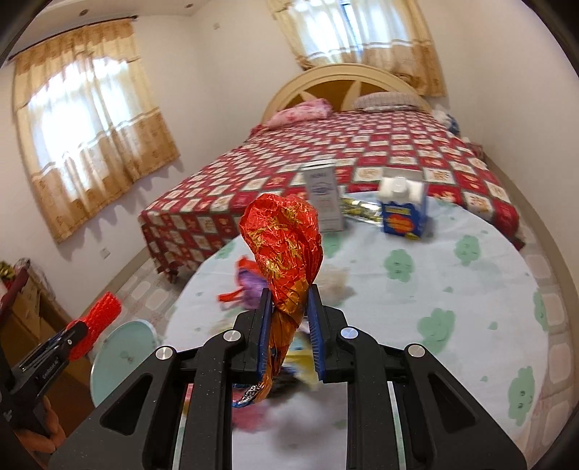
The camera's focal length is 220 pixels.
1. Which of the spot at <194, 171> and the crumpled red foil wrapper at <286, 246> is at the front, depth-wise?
crumpled red foil wrapper at <286, 246>
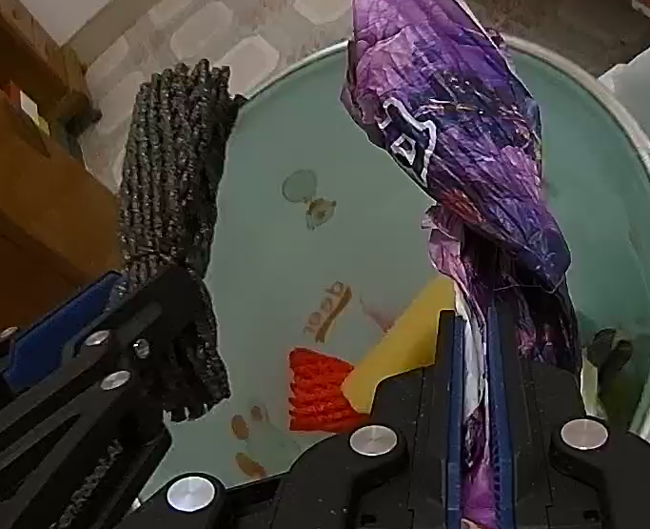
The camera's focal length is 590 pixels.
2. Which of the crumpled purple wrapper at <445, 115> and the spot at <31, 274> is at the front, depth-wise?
crumpled purple wrapper at <445, 115>
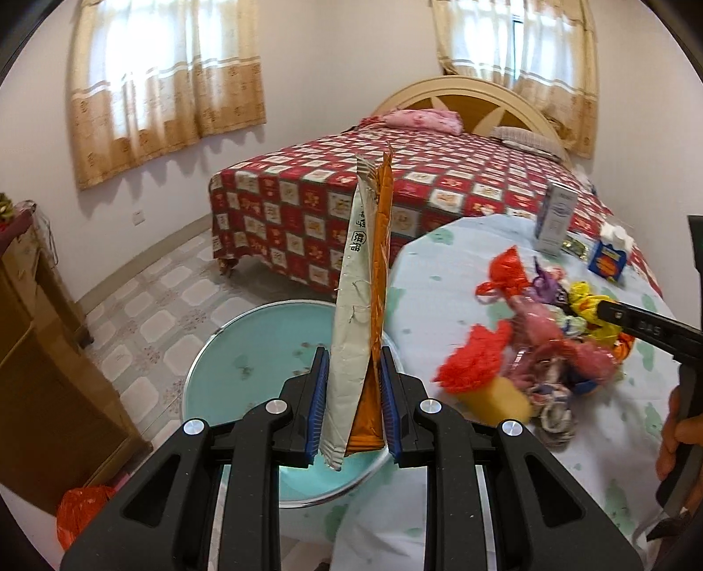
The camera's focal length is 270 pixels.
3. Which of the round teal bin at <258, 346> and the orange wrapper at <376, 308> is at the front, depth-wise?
orange wrapper
